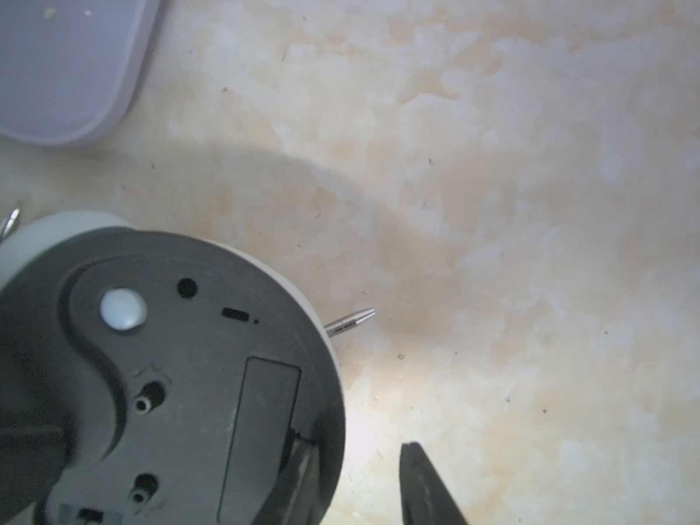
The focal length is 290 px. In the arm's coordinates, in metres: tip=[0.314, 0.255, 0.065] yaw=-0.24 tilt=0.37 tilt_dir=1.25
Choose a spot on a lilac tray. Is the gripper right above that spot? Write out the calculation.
Lilac tray: pixel (41, 62)
Going straight down, the gripper lands at: (358, 376)
Offset right in the picture ≈ -0.134 m
Offset up in the picture ≈ 0.132 m
Picture right, in the arm's axes = (cos(yaw), sin(yaw)) = (cos(-0.24), sin(-0.24)) = (0.971, -0.238)
Picture up, in the arm's axes = (-sin(yaw), cos(yaw)) = (0.238, 0.971)
Move = offset right · picture right + offset up · picture up = -0.134 · (0.971, -0.238) + 0.132 · (0.238, 0.971) = (-0.099, 0.160) m
Target = tip + move = (0.314, 0.255) + (-0.099, 0.160) = (0.215, 0.415) m
Distance to move = √((-0.099)² + 0.160²) = 0.188 m
Lined up (within 0.02 m)? 0.188 ≥ 0.02, so no
